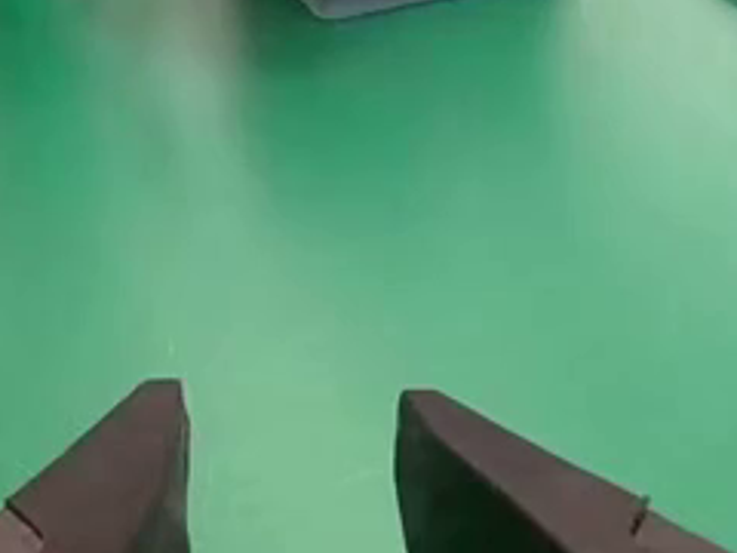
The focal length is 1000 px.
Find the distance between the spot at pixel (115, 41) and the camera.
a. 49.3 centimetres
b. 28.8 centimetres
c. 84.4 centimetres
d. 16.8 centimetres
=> a
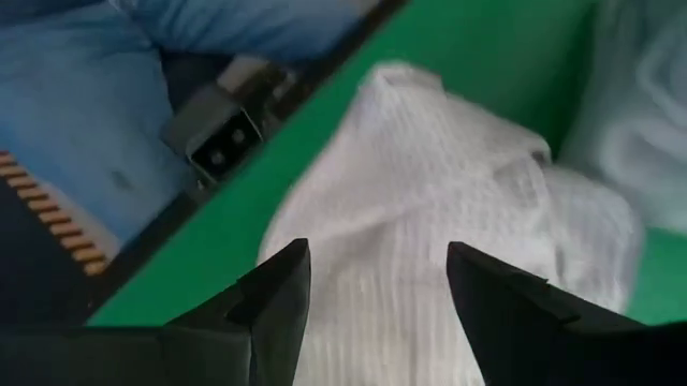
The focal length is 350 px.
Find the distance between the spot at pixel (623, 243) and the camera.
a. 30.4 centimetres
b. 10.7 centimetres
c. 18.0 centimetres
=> c
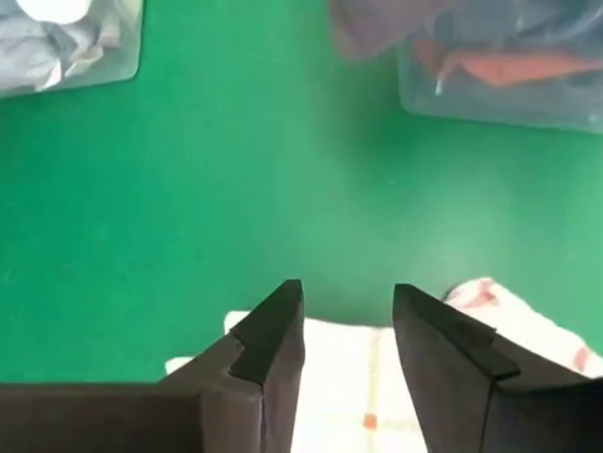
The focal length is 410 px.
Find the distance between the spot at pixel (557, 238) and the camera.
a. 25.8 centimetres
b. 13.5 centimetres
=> a
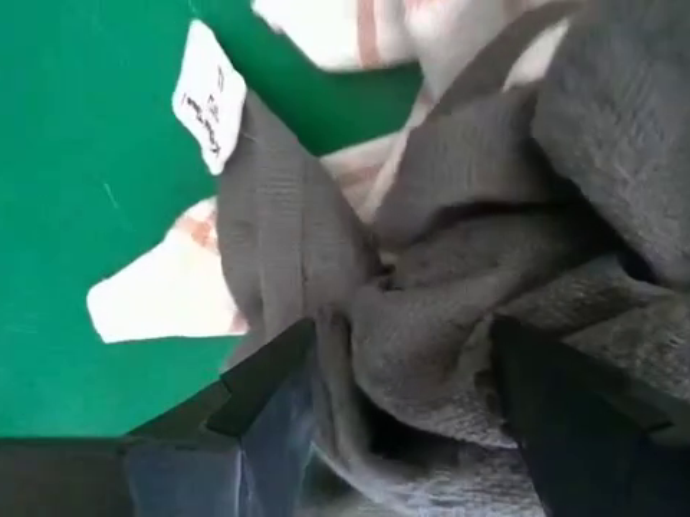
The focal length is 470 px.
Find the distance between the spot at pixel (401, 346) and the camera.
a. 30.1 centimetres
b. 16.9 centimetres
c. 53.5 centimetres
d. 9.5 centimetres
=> d
